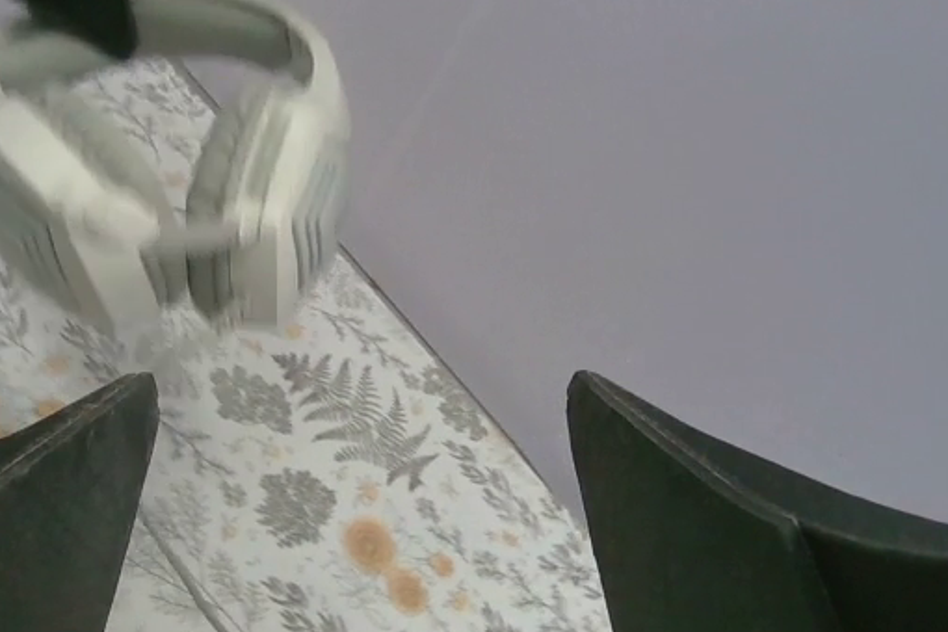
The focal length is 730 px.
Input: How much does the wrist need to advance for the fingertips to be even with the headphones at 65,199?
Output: 4.3 in
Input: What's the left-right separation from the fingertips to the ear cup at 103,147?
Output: Left by 4.0 in
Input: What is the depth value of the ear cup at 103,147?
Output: 11.0 in
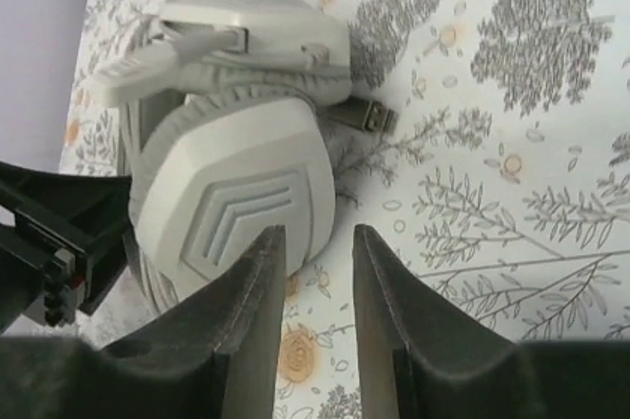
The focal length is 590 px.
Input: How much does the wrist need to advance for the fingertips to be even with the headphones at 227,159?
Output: 2.7 in
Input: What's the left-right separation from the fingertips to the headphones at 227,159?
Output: Left by 1.4 in
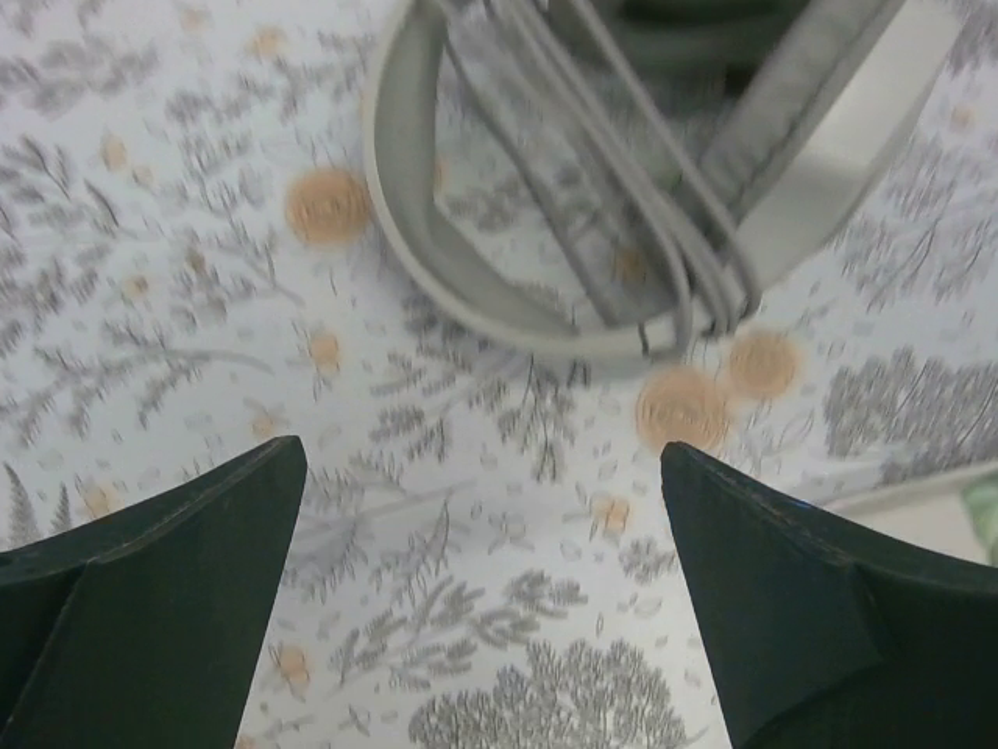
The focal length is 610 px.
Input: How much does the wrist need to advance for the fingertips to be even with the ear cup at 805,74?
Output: 4.1 in
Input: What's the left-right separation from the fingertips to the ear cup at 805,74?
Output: Right by 3.7 in
